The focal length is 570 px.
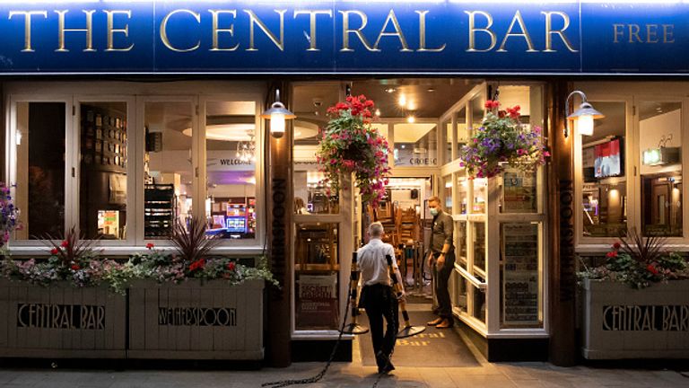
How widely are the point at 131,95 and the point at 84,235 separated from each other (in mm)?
1941

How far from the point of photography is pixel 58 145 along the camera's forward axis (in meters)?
7.63

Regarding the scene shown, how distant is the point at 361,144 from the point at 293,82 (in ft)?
4.40

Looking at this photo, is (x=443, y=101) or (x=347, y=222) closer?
(x=347, y=222)

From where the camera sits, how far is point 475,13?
23.8 feet

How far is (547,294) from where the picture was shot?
7.40 metres

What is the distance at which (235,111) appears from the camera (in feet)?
25.4

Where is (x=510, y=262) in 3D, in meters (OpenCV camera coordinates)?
(2.22, 0.91, 7.62)

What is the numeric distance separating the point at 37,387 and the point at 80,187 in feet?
8.34

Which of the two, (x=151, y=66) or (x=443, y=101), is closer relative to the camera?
(x=151, y=66)

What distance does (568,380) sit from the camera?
6.68 m

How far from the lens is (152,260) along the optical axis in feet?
23.5

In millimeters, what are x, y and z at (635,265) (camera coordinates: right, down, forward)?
(3634, 890, 7148)

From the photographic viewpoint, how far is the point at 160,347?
695cm

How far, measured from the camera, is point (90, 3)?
7227mm

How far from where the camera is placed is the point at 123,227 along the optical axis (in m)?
7.60

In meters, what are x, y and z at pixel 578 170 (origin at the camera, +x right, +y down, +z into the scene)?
(3.03, -0.31, 7.41)

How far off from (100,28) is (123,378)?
429cm

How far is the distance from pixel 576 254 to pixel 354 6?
168 inches

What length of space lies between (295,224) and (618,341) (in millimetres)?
4302
